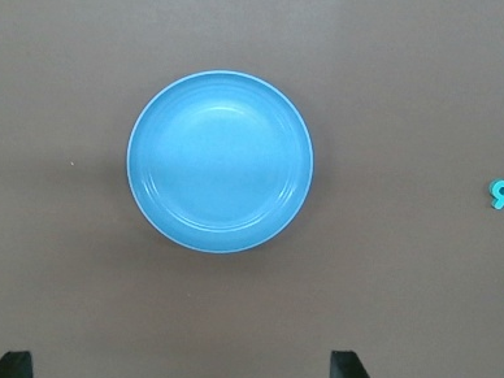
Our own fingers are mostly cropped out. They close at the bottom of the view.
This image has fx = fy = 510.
Along where the gripper points, the separation between its tips and the blue plate seen at <220, 156> is 39.4 centimeters.
To aim the arm at the blue plate seen at <220, 156>, jog it 1.6 centimeters to the right and 4.5 centimeters up.
